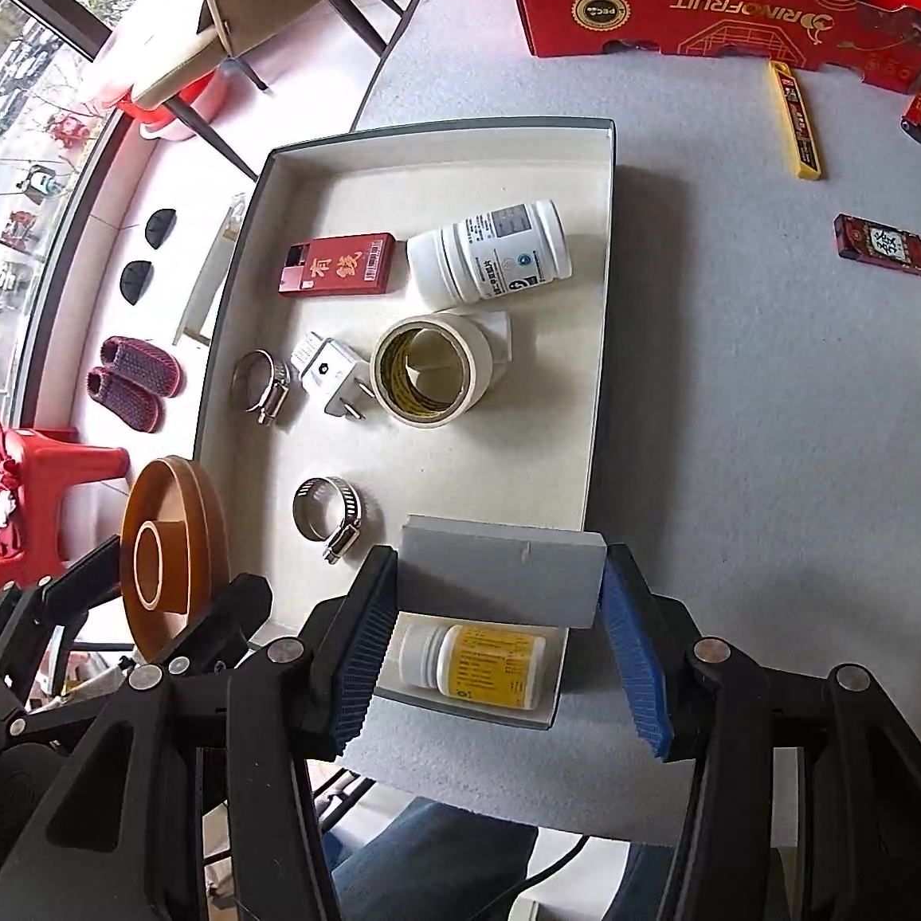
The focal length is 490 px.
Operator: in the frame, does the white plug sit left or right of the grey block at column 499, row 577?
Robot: Left.
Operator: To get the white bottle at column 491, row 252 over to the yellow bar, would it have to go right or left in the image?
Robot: Right.
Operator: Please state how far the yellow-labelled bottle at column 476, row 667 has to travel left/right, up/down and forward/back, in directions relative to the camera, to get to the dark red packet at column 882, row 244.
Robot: 22 cm to the right; 20 cm up; 0 cm forward.
